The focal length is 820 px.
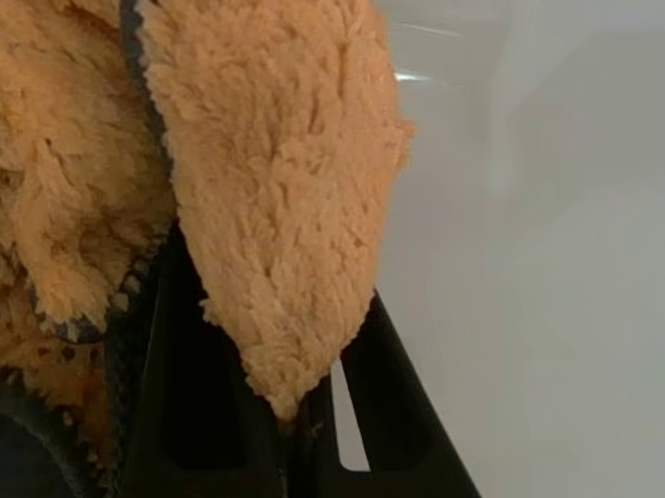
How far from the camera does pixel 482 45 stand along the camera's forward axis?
0.164 m

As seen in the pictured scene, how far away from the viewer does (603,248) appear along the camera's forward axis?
0.167m

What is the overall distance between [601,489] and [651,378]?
0.91 inches

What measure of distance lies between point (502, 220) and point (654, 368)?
0.132 ft

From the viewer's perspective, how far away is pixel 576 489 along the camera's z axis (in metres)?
0.163

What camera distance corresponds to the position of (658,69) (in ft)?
0.556

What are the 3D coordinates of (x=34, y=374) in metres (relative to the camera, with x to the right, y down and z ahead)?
(-0.044, 0.018, 0.113)

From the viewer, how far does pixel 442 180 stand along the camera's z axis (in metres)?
0.162

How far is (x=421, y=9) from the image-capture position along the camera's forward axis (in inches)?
6.41

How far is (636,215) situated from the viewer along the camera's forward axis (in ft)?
0.551

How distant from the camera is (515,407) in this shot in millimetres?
162

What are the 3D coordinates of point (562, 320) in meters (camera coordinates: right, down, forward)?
(0.043, 0.014, 0.164)

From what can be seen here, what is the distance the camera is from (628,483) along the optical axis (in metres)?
0.165

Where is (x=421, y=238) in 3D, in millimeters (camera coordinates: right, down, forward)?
(16, -2, 161)

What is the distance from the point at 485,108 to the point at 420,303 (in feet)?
0.130
